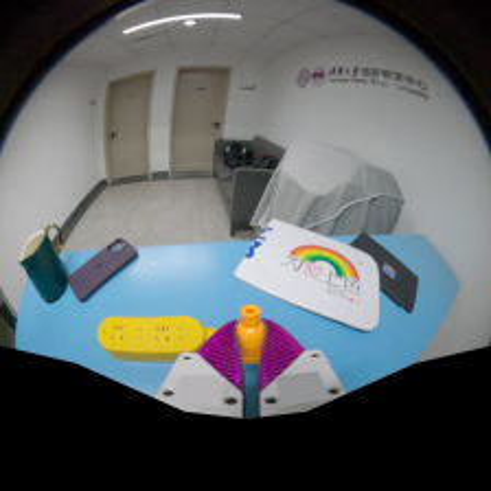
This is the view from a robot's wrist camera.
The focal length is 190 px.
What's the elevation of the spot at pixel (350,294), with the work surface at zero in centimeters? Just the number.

1.5

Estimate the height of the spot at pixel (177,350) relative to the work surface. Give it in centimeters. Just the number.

3.3

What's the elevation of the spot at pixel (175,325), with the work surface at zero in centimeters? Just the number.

3.2

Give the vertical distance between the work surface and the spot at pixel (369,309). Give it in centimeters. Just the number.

1.6

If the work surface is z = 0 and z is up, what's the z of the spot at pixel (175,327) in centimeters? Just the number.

3.2

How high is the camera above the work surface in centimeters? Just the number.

26.1

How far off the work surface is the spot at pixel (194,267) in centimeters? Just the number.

0.0

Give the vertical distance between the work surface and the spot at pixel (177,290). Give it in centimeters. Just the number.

0.0

